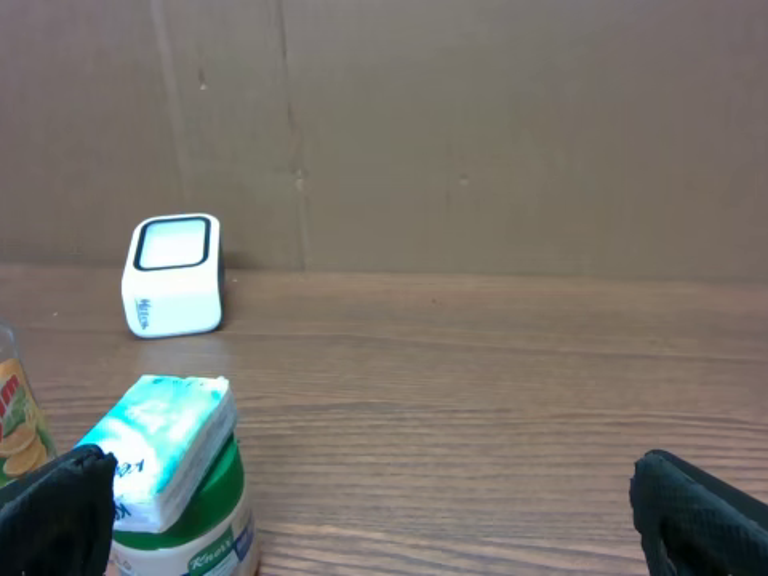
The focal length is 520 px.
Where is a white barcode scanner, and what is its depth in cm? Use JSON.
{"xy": [172, 285], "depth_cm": 49.1}
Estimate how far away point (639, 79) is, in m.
0.514
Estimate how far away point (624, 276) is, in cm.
60.4
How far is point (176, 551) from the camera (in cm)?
22.2
